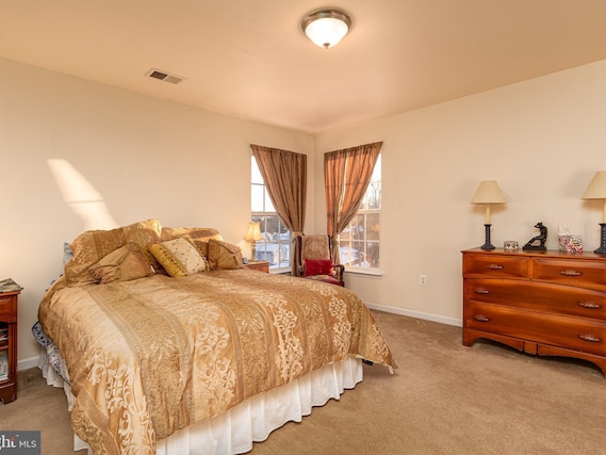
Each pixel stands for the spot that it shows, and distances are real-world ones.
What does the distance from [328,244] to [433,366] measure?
236 cm

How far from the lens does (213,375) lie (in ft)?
5.52

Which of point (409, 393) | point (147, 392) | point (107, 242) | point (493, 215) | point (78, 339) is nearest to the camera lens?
point (147, 392)

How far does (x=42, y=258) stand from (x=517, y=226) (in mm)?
4521

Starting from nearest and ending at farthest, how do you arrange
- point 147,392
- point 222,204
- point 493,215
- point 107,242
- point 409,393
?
point 147,392, point 409,393, point 107,242, point 493,215, point 222,204

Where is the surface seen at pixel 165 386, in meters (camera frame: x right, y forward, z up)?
(-0.61, 1.54, -0.71)

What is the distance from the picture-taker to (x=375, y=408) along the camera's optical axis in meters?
2.21

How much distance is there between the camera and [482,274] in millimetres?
3214

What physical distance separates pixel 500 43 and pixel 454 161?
4.80 feet

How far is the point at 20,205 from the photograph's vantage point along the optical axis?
9.69 ft

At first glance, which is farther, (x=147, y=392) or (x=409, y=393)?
(x=409, y=393)

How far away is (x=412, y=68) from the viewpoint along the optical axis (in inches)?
121

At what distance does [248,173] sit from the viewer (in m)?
4.57

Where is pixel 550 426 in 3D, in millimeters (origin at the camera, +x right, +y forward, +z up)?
(1461, 2002, -1176)

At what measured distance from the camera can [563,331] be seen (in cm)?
275

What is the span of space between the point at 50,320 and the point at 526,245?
3.99 m

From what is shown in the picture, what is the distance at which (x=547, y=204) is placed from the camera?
3278mm

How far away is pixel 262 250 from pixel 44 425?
3065 millimetres

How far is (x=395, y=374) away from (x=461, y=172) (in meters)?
2.39

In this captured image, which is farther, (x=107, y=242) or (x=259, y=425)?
(x=107, y=242)

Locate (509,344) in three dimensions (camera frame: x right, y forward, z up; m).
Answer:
(1.84, 3.02, -1.04)

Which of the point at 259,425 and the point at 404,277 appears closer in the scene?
the point at 259,425

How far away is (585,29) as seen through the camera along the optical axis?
244 centimetres
